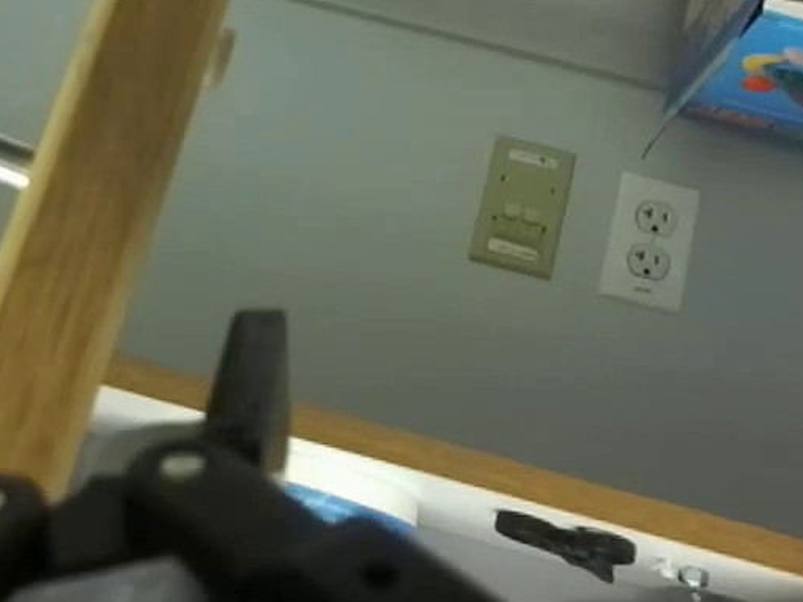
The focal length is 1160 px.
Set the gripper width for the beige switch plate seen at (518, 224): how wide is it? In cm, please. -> roughly 7 cm
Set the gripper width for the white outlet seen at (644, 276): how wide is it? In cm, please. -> roughly 7 cm
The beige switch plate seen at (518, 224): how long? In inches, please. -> roughly 5 in
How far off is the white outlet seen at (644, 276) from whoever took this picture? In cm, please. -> roughly 97 cm
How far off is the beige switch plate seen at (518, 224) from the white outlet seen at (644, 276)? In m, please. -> roughly 0.11 m
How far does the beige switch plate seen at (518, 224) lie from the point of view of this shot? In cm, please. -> roughly 99 cm
